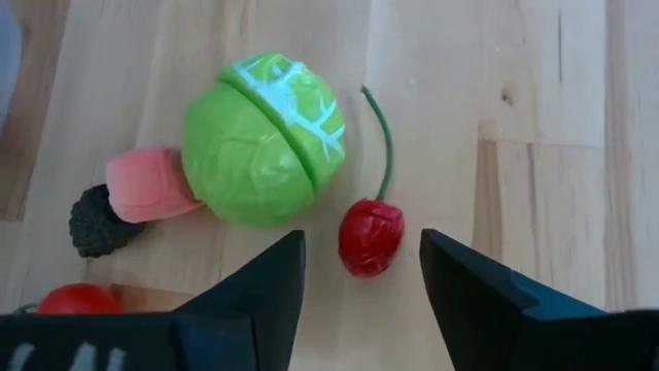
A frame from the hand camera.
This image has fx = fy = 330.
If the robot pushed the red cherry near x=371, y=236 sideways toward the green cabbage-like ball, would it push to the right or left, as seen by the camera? Left
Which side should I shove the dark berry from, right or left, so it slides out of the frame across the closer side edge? Right
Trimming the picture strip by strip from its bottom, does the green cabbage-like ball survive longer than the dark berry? Yes
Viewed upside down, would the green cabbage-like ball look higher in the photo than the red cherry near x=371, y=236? No
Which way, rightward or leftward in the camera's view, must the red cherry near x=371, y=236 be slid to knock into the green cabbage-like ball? Leftward
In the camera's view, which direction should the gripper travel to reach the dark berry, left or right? Left
